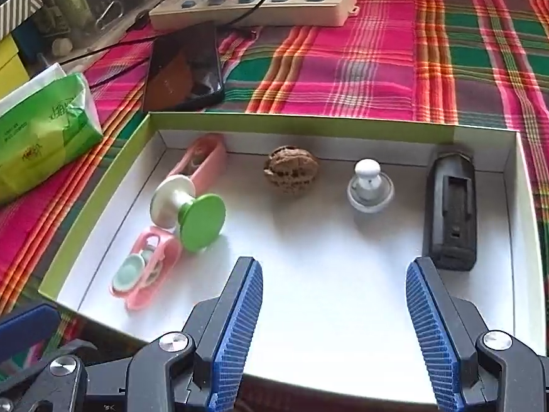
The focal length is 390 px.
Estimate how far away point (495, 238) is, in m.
0.19
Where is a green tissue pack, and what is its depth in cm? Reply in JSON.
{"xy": [32, 138], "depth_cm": 25.3}
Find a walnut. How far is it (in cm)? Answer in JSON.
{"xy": [291, 168], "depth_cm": 21.3}
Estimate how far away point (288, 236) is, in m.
0.21
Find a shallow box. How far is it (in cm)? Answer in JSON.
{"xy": [529, 226], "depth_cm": 16.5}
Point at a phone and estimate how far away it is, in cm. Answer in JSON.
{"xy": [186, 69], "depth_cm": 33.3}
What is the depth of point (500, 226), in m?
0.20
